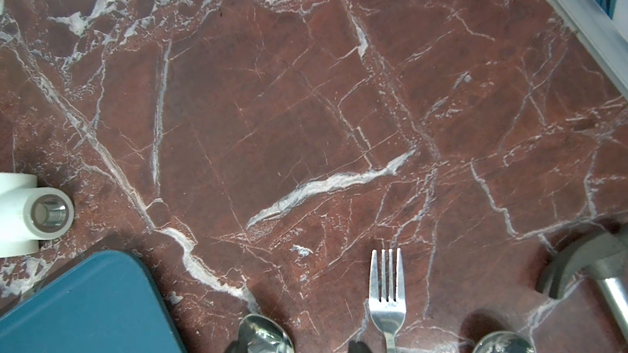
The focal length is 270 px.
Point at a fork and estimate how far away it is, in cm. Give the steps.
Position in the image: (387, 303)
Opposite edges: (371, 318), (404, 318)
Size in the image = 404 - 371 = 33 px
Real size ≈ 2.2 cm
Depth = focal length × real size / size in the image = 270 × 2.2 / 33 = 18.0 cm
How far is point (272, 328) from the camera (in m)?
0.178
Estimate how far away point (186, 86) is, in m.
0.216
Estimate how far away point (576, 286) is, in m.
0.166
